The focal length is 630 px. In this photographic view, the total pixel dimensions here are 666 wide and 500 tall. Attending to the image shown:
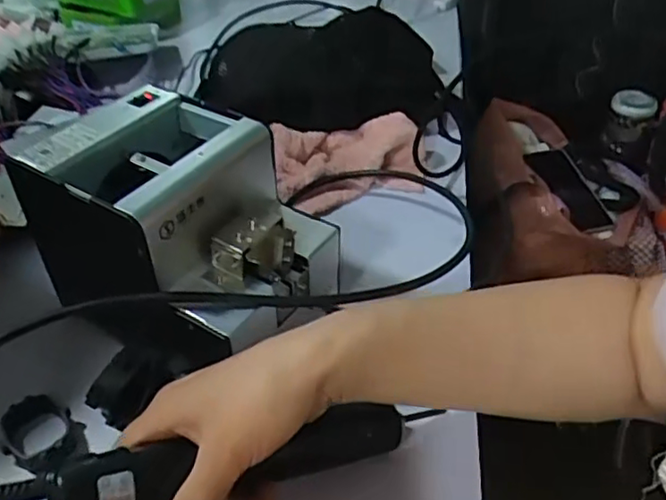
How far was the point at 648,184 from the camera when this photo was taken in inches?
37.99

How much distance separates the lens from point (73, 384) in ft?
1.407

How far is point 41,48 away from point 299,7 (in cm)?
40.7

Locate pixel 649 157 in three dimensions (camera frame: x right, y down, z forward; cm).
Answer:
(49.0, -14.3, 97.2)

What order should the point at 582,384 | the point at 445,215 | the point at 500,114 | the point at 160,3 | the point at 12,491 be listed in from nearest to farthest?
the point at 12,491, the point at 582,384, the point at 445,215, the point at 160,3, the point at 500,114

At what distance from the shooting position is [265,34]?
26.59 inches

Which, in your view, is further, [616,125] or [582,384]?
[616,125]

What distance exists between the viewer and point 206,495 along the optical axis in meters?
0.307

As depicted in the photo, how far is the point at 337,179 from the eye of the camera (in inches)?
23.85

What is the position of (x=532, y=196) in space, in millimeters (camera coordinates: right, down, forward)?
(263, -71, 826)

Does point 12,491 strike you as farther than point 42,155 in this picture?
No

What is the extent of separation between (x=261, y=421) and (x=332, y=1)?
0.817 metres

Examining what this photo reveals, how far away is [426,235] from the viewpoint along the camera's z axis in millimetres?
564

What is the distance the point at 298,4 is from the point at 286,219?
65.1 centimetres

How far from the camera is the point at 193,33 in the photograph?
3.269 feet

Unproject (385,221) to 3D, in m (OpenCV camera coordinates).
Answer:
(0.050, -0.027, 0.591)

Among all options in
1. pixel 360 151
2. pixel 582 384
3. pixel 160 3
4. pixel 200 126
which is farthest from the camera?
pixel 160 3

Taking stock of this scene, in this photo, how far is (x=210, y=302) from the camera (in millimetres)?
392

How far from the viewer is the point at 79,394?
1.399 feet

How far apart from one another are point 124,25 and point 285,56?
31.1 centimetres

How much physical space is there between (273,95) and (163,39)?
343 millimetres

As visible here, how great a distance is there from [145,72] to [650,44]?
2.611 ft
